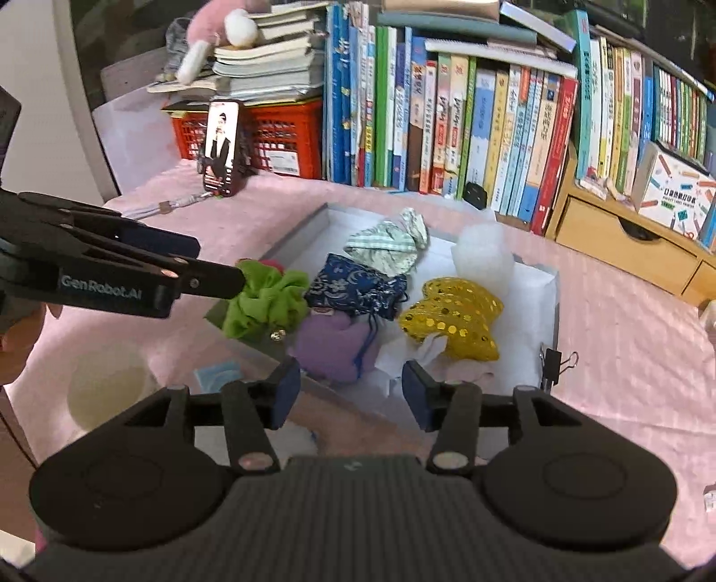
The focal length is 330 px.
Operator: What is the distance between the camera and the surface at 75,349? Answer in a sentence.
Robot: The camera is 29.1 centimetres from the surface at 75,349.
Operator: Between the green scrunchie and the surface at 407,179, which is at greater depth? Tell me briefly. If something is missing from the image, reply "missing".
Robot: Looks like the surface at 407,179.
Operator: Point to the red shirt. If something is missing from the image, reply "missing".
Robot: missing
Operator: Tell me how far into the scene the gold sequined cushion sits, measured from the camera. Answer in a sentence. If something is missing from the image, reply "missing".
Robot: It's 24.3 centimetres away.
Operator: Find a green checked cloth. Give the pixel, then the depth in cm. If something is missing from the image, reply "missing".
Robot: 389,243, 31.6 centimetres
